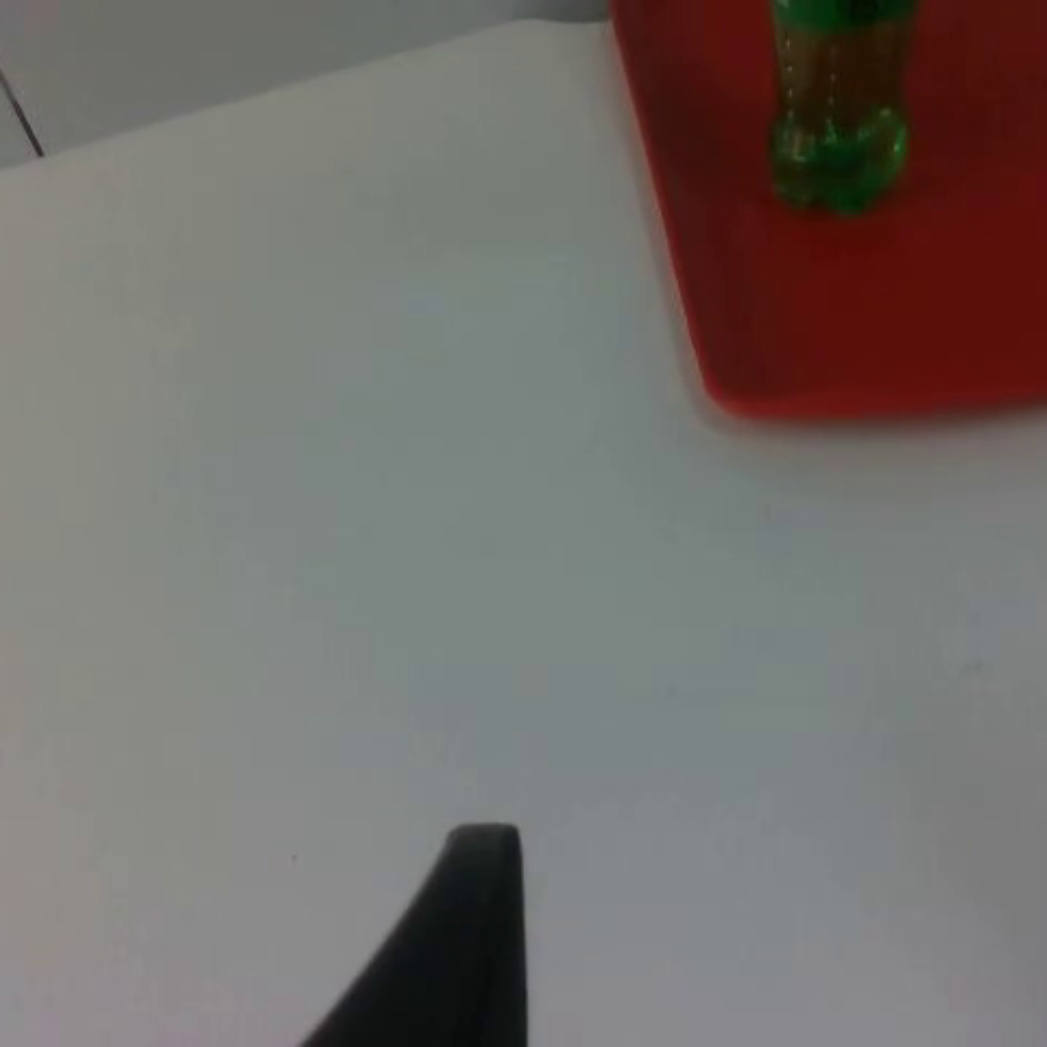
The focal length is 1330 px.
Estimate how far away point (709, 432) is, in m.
0.542
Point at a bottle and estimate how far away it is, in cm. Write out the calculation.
Position in the image: (840, 125)
Endpoints: (780, 104), (902, 106)
Span in pixels = √((902 − 780)² + (106 − 104)²) = 122 px
True span ≈ 5.2 cm
Depth = focal length × true span / span in pixels = 1330 × 5.2 / 122 = 56.7 cm
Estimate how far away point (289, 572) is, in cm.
52.4
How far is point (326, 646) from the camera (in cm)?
49.9
